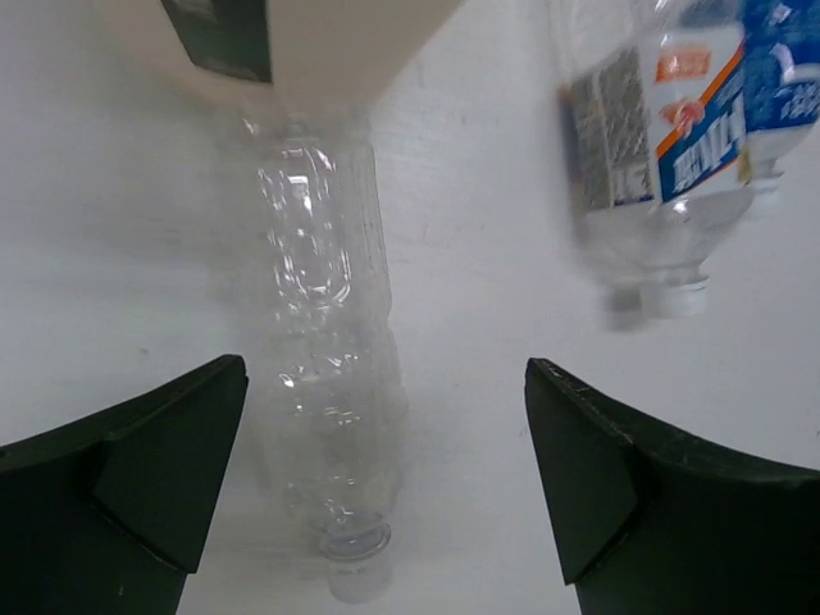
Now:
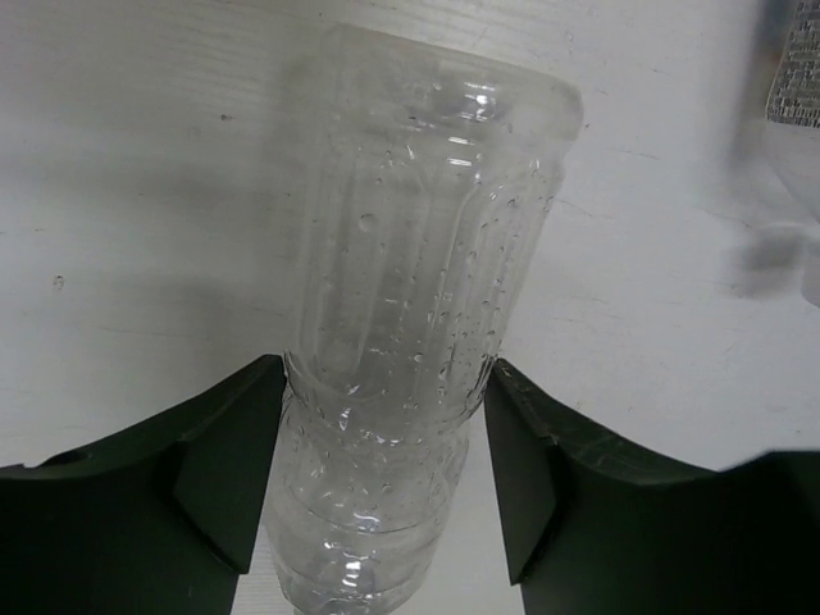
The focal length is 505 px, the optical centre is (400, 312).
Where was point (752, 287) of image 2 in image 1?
[621, 324]
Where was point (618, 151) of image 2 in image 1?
[505, 240]
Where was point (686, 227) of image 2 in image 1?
[562, 285]
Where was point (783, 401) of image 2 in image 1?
[678, 414]
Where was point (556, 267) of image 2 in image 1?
[483, 319]
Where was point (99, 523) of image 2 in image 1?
on the gripper
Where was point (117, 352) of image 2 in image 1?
hidden
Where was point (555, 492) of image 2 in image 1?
on the gripper
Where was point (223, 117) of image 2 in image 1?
[257, 236]
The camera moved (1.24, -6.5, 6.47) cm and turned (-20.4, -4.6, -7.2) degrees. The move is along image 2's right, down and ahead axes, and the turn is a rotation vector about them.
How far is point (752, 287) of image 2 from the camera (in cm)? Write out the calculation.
In image 1: (621, 324)
Lens distortion: small
Without the rotation = (621, 324) rotated by (20.4, 4.6, 7.2) degrees = (692, 169)
Shift in y = 169 - 287 = -118 px
Pixels from centre = 169 - 312 = -143 px
Depth = (focal length * move down - pixels from centre * move ahead) / shift = (505 * (-6.5) - (-143) * 6.47) / (-118) = (-3282.5 - (-925.21)) / (-118) = -2357.29 / (-118) = 20.0 cm
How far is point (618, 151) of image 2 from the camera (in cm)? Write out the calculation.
In image 1: (505, 240)
Lens distortion: small
Without the rotation = (505, 240) rotated by (20.4, 4.6, 7.2) degrees = (586, 54)
Shift in y = 54 - 151 = -97 px
Pixels from centre = 54 - 312 = -258 px
Depth = (focal length * move down - pixels from centre * move ahead) / shift = (505 * (-6.5) - (-258) * 6.47) / (-97) = (-3282.5 - (-1669.26)) / (-97) = -1613.24 / (-97) = 16.6 cm
